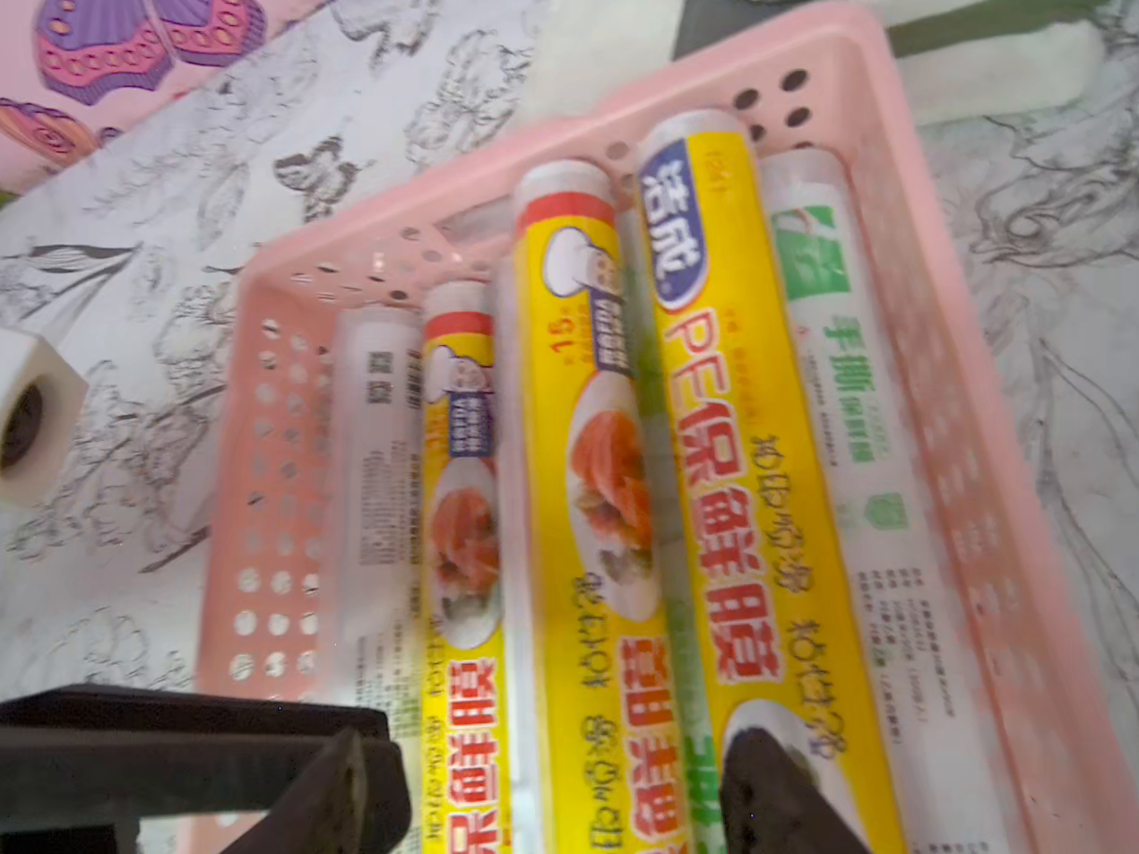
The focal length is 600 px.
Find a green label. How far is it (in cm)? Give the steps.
Position in the image: (805, 229)
Edges: (801, 209), (819, 294)
Apparent size = √((819 − 801)² + (294 − 209)²) = 87 px
Actual size ≈ 2.9 cm
Depth = focal length × actual size / apparent size = 600 × 2.9 / 87 = 20.0 cm
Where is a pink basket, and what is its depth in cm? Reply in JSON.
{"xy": [434, 229], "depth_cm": 24.8}
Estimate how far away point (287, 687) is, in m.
0.235
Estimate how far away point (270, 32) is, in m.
0.503
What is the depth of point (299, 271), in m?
0.263
